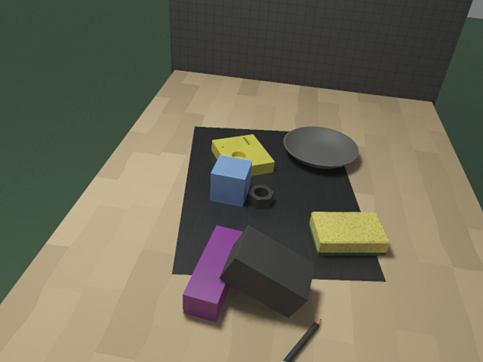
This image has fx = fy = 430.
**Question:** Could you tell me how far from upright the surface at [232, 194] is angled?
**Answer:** 0°

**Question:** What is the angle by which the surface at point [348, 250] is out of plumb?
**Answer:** 1°

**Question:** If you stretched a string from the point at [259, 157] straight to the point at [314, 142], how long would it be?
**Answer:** 15.2 cm

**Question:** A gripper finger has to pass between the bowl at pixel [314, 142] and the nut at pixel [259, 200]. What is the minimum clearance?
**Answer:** 10.0 cm

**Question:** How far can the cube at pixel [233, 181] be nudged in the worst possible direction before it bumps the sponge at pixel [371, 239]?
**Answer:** 11.2 cm

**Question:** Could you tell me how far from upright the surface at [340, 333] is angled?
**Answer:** 90°

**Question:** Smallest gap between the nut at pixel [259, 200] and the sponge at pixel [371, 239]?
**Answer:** 7.2 cm

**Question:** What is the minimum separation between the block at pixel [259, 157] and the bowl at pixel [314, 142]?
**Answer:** 3.8 cm

